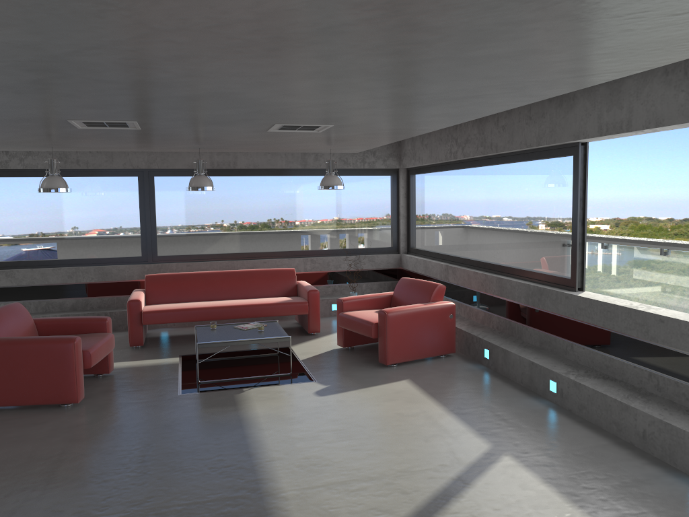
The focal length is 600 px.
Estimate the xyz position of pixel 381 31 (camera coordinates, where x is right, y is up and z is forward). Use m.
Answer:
(0.16, 0.97, 2.56)

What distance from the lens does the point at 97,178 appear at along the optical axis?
364 inches

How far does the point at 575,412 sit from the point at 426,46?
150 inches

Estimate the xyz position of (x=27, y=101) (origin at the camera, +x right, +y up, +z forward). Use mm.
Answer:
(-2219, 1094, 4174)

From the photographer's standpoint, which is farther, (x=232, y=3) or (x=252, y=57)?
(x=252, y=57)

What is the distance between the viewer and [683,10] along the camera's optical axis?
2332mm

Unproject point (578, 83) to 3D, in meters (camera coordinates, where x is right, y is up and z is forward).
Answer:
(1.49, 1.12, 3.81)

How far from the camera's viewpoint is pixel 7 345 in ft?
18.2

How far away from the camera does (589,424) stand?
5.06m

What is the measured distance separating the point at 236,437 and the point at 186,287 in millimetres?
4256

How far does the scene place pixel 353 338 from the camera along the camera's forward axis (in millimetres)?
7718

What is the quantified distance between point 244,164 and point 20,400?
516 centimetres

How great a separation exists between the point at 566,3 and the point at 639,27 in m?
0.56

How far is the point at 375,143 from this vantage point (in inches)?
298

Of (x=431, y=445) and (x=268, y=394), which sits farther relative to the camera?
(x=268, y=394)

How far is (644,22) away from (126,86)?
2.86 metres

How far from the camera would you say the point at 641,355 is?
503cm

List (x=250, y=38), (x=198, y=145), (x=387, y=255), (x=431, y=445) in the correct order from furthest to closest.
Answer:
(x=387, y=255)
(x=198, y=145)
(x=431, y=445)
(x=250, y=38)

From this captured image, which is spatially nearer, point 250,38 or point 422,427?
point 250,38

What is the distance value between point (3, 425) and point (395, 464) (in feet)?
11.4

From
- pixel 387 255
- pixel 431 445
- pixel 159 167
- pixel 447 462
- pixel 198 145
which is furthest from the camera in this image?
pixel 387 255

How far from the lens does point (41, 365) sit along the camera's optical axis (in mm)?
5588

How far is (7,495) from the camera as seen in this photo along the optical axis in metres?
3.98
